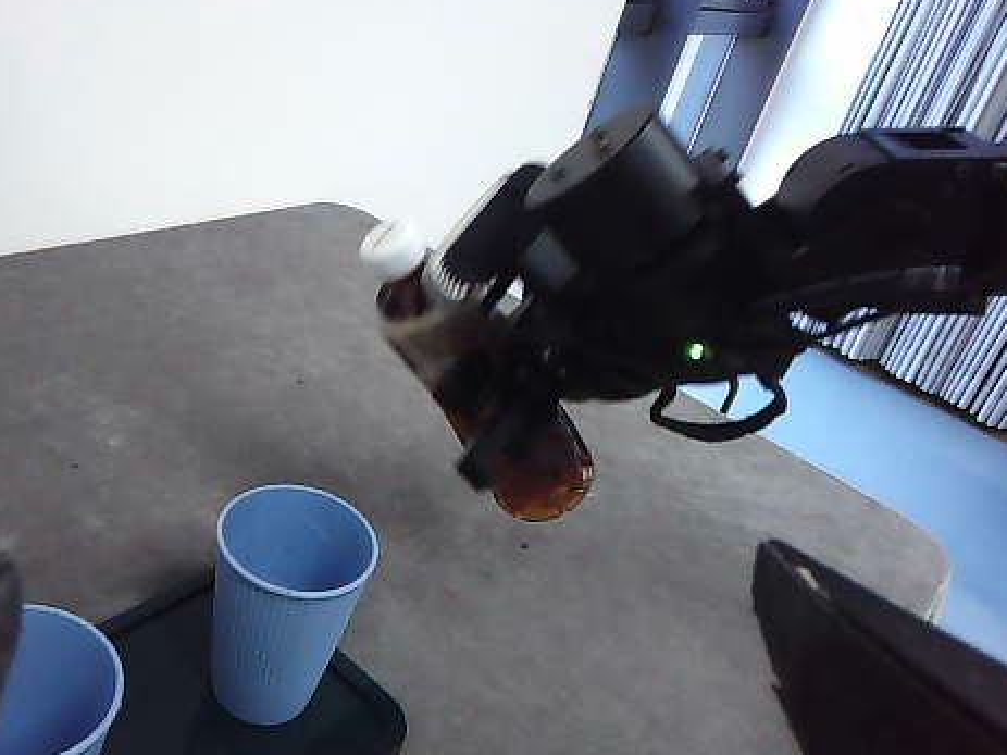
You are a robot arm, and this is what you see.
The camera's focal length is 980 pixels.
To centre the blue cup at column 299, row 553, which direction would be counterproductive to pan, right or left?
right

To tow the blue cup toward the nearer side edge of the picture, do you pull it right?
no

